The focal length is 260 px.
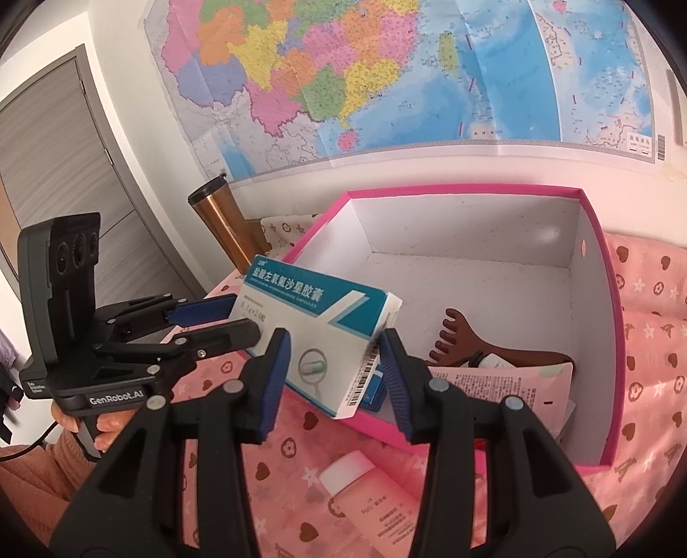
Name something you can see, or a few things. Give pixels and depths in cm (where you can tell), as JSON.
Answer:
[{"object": "pink storage box", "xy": [601, 301]}, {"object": "medicine box", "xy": [309, 326], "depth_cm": 13.5}, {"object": "pink bottle", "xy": [365, 494], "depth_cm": 13.6}, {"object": "small blue carton", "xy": [372, 393], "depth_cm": 20.8}, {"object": "printed leaflet", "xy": [494, 386], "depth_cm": 14.3}, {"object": "brown wooden comb", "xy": [464, 339], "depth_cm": 21.7}]

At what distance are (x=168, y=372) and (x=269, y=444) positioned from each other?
174 mm

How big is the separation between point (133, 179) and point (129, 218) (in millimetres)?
203

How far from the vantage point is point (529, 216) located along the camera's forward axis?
0.217 m

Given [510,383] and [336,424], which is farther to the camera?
[336,424]

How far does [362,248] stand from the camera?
14.83 inches

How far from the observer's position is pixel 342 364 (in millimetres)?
117

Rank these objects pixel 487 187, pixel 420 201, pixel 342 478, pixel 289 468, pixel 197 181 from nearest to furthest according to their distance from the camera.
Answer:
pixel 342 478 < pixel 289 468 < pixel 487 187 < pixel 420 201 < pixel 197 181

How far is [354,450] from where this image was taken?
0.631 ft

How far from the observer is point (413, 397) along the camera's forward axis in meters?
0.074

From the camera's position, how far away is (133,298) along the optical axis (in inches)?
43.41

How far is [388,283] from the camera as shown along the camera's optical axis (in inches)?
13.22

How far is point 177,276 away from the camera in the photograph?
1302 millimetres

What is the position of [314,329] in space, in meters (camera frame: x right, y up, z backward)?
(-0.009, -0.031, -0.133)

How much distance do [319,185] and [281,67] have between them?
0.209 meters

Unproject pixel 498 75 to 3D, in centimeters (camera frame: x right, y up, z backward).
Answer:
(16.2, 19.0, -16.7)

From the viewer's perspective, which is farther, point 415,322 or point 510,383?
point 415,322

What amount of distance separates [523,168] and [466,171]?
0.072m
